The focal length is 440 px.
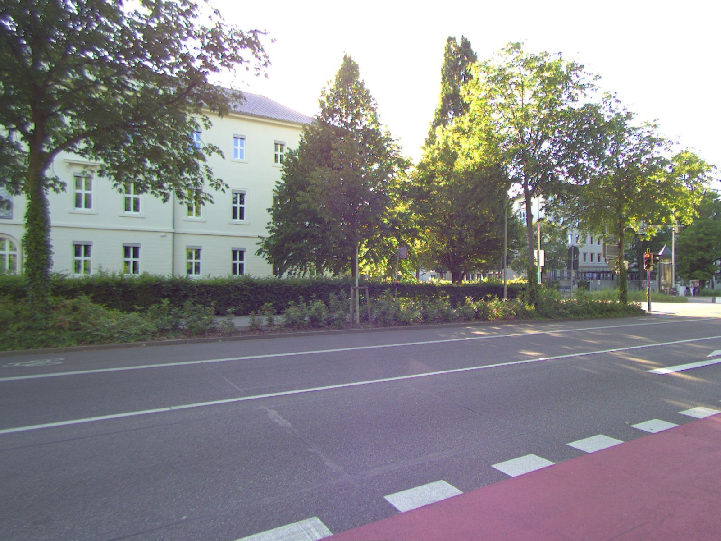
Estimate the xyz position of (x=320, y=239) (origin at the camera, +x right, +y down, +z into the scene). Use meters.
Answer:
(-1.94, -1.47, 22.03)

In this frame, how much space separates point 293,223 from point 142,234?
43.3 feet

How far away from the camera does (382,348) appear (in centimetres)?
942

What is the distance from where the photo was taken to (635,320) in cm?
1542

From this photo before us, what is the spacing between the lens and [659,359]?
7754 millimetres

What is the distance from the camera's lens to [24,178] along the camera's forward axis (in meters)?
10.8

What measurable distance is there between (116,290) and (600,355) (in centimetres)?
1548

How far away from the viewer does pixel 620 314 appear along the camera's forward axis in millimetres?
19041

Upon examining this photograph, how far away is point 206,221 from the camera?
3216 cm

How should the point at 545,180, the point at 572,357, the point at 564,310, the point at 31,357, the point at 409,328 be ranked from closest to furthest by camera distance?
the point at 572,357 < the point at 31,357 < the point at 409,328 < the point at 545,180 < the point at 564,310

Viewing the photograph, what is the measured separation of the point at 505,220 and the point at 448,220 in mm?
4063

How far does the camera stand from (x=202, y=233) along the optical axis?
105ft

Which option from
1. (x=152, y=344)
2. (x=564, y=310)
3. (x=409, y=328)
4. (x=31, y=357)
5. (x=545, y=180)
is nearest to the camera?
(x=31, y=357)

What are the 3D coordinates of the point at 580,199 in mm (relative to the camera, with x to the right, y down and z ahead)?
(11041, -3416, 21754)

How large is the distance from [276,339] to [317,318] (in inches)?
113

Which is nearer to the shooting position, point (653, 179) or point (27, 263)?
point (27, 263)

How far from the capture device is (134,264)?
29887 mm

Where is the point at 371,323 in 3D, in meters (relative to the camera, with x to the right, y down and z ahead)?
(0.37, 1.64, 14.36)

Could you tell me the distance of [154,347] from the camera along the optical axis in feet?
33.1

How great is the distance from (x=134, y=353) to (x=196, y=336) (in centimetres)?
245

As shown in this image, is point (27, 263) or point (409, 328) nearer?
point (27, 263)

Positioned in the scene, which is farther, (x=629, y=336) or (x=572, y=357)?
(x=629, y=336)

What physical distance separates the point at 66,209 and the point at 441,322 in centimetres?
2489
